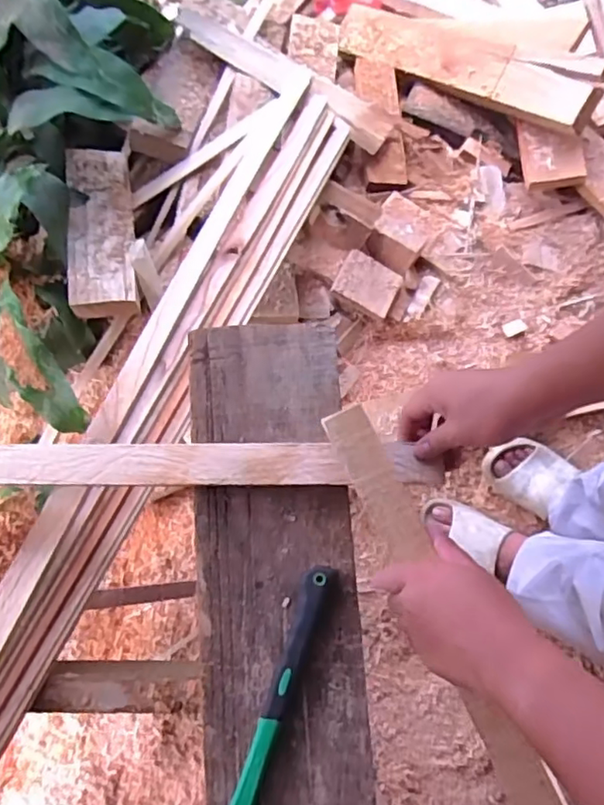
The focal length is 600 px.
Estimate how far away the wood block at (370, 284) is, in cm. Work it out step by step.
Opposite edges: (338, 271), (394, 300)
Real span ≈ 12.7 cm
Span in the image = √((394 - 338)² + (300 - 271)²) = 63 px
Depth = focal length · real span / span in the image = 600 · 12.7 / 63 = 121.0 cm
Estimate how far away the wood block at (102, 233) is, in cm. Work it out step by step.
Opposite edges: (93, 149), (105, 317)
Real span ≈ 32.1 cm
Span in the image = √((105 - 93)² + (317 - 149)²) = 168 px
Depth = focal length · real span / span in the image = 600 · 32.1 / 168 = 114.6 cm
